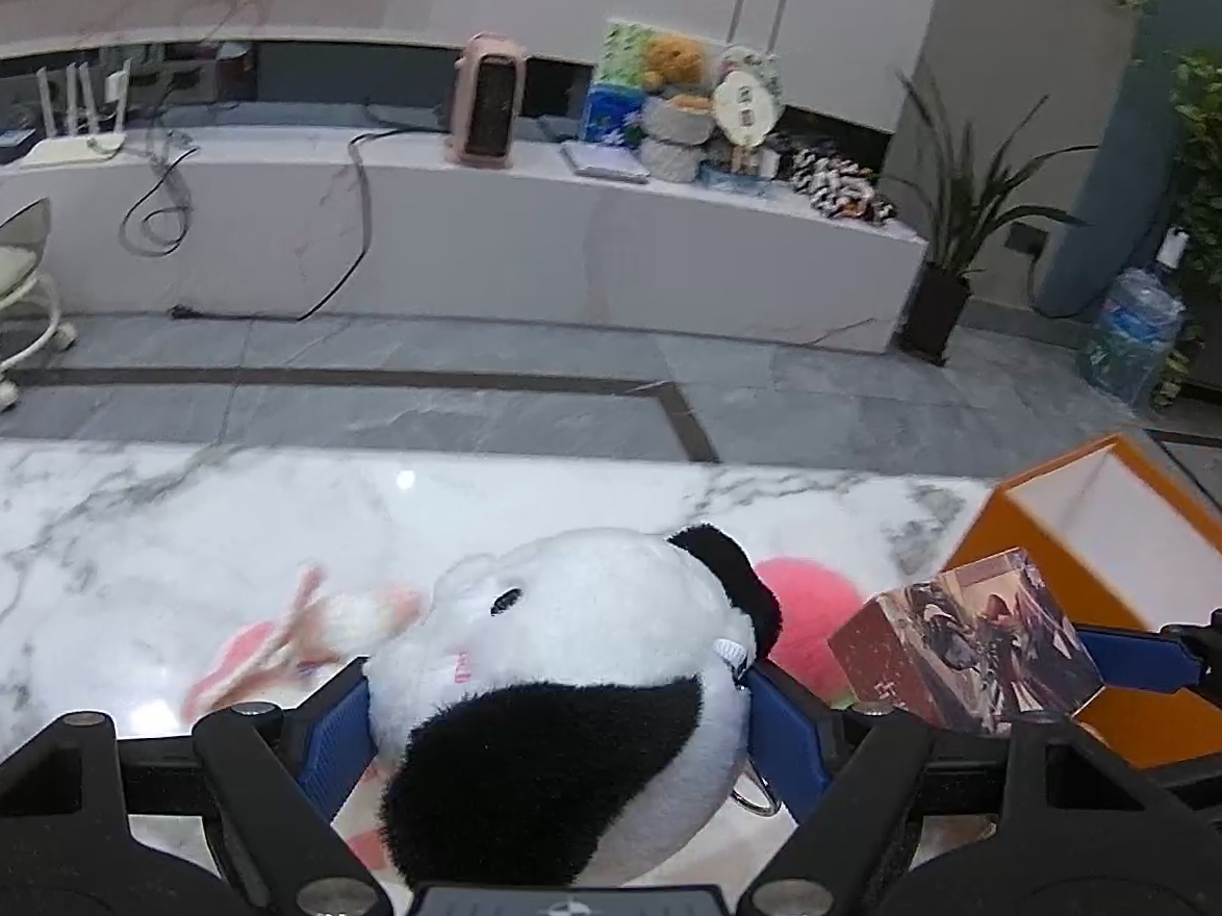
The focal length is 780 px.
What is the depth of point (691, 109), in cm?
139.2
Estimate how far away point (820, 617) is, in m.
0.347
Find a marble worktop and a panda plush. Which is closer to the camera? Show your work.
Marble worktop: pixel (148, 543), depth ≈ 38.7 cm
Panda plush: pixel (564, 689), depth ≈ 11.5 cm
Compare the depths: 11.5 < 38.7
Closer to the camera: panda plush
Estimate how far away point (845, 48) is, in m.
1.491
